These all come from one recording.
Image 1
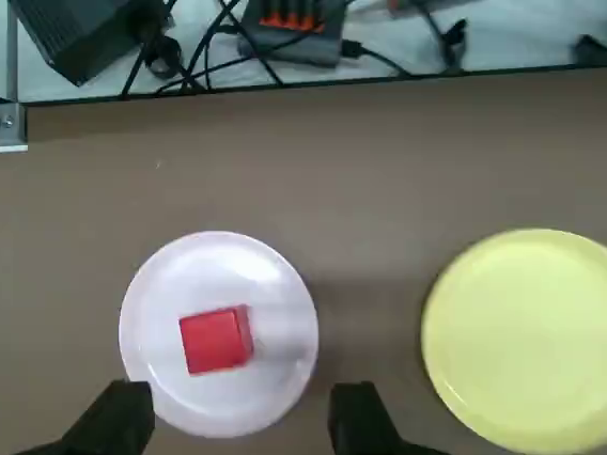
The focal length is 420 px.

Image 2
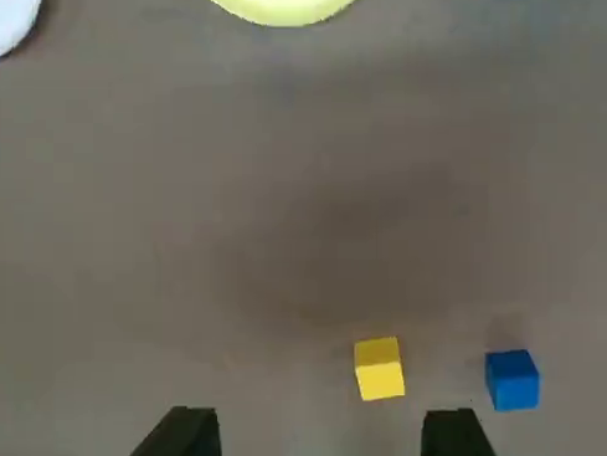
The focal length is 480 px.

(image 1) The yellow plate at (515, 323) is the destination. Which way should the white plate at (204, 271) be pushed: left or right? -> right
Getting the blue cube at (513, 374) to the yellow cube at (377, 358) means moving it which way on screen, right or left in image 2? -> left
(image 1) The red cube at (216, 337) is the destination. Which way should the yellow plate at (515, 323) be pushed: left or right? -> left
